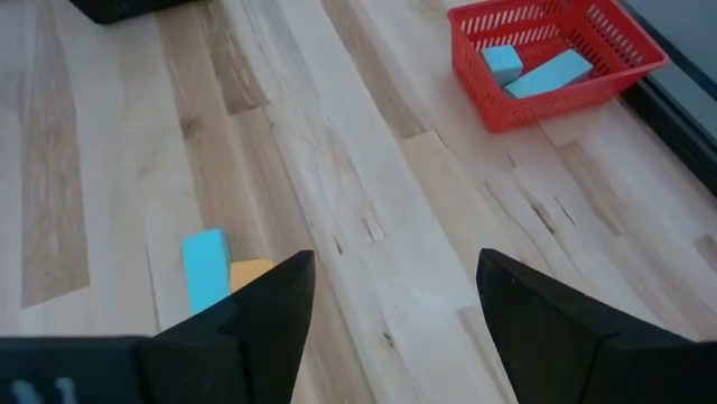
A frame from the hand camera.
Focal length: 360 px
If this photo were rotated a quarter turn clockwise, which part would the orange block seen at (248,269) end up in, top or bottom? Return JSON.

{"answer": "top"}

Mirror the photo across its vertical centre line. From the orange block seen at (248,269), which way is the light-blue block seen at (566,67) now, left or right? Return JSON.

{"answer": "left"}

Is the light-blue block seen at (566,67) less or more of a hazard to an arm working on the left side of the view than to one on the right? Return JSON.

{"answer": "less"}

